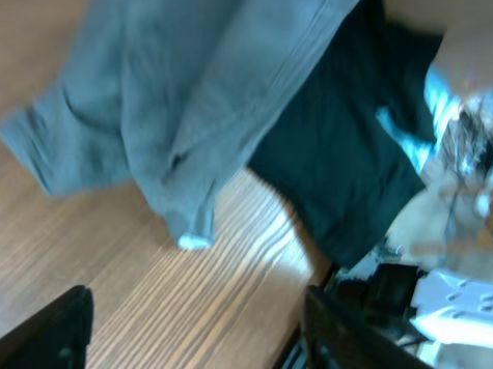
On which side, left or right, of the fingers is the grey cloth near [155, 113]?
Looks like left.
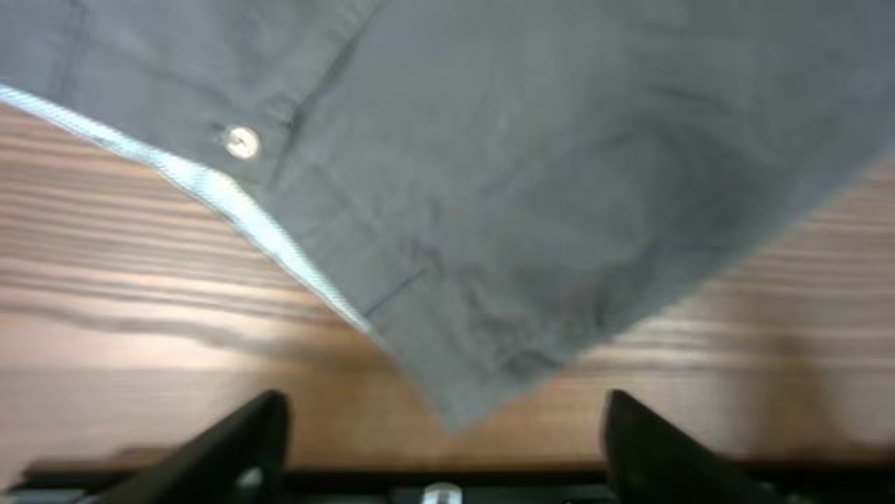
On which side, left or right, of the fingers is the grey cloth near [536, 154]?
Looks like right.
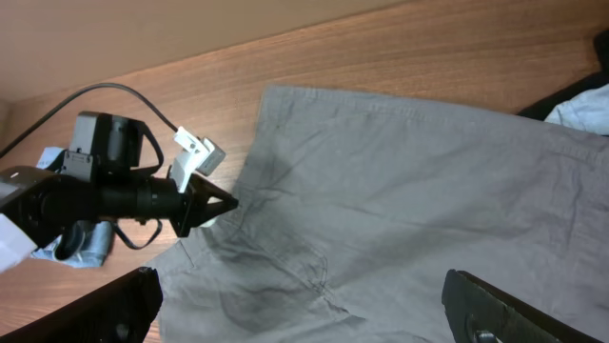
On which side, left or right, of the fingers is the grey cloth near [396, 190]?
Looks like right.
